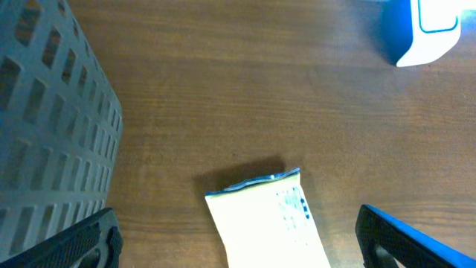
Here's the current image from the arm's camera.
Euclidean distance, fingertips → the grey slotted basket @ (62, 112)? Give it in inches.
7 in away.
